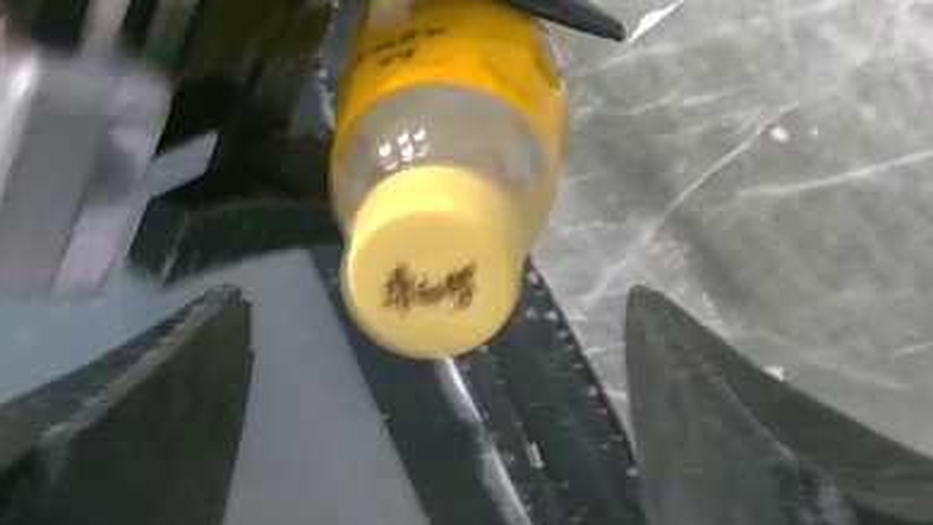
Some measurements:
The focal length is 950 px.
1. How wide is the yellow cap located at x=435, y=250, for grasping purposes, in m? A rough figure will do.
Somewhere near 0.03 m.
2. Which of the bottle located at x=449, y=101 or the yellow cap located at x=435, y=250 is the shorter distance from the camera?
The yellow cap, by the look of it.
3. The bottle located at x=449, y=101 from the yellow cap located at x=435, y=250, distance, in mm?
It's about 42 mm.
